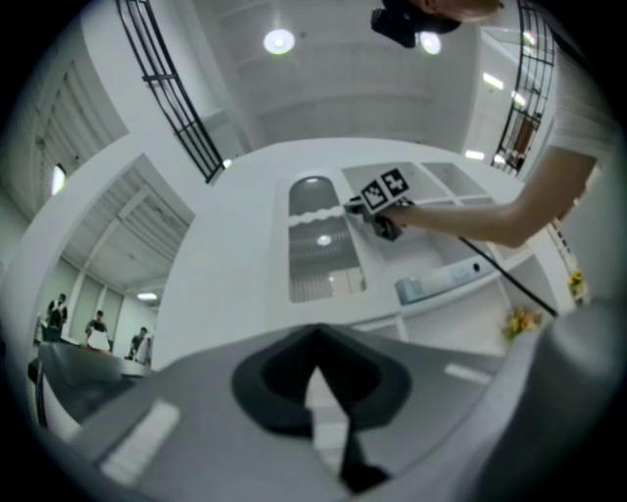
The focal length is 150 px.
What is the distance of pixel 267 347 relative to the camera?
2.54 inches

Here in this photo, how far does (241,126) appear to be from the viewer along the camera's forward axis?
2.470 m

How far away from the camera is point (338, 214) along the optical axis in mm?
449

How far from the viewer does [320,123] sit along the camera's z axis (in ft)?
11.652

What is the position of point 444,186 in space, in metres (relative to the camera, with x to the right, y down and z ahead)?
(0.535, -0.269, 0.471)

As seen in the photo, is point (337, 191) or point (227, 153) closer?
point (337, 191)

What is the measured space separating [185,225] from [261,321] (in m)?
1.522

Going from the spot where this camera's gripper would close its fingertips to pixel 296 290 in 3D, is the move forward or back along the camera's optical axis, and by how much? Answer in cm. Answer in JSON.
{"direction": "forward", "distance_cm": 23.1}

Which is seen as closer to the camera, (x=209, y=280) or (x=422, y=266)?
(x=422, y=266)

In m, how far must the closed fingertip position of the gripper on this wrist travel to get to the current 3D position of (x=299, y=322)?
0.216

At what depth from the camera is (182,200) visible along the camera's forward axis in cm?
106.0

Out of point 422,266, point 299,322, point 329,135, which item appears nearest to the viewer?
point 299,322

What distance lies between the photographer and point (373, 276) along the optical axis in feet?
1.056

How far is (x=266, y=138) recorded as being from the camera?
12.200 feet

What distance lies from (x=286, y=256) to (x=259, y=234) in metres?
0.512

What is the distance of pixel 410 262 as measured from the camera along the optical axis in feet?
1.880

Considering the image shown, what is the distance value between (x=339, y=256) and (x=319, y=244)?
0.066 meters

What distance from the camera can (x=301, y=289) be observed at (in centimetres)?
34.1

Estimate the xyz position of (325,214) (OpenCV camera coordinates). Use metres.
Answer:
(0.032, -0.118, 0.460)

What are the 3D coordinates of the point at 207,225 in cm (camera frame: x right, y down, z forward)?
(-89.1, -21.7, 104.7)

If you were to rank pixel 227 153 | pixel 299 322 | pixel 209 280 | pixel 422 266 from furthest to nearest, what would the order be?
1. pixel 227 153
2. pixel 209 280
3. pixel 422 266
4. pixel 299 322

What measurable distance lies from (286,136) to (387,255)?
15.923 ft

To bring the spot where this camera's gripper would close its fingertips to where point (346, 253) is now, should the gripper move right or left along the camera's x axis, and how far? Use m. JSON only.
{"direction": "right", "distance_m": 0.070}

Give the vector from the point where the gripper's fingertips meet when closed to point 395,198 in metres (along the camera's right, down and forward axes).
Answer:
(0.146, -0.156, 0.148)

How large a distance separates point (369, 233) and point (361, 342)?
35.6cm

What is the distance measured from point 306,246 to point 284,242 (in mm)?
70

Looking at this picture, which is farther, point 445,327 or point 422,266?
point 422,266
